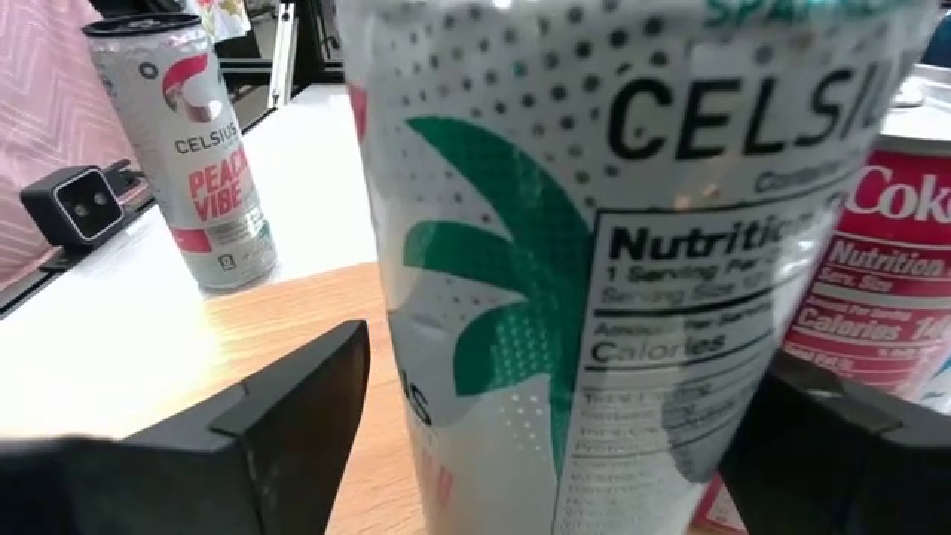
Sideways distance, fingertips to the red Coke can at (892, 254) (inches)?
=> 2.3 inches to the right
